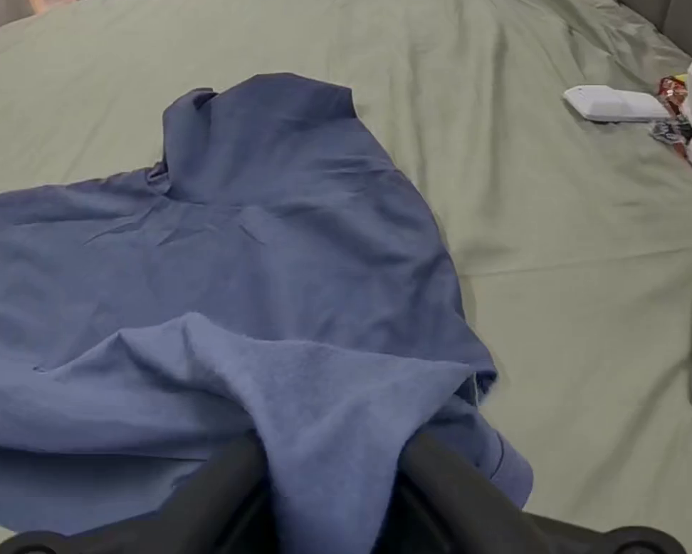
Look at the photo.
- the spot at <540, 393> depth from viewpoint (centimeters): 21.9
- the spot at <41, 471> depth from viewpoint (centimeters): 18.1
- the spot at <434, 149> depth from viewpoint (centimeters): 32.6
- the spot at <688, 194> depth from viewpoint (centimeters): 29.8
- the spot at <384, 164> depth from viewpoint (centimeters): 30.3
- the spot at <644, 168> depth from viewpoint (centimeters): 31.3
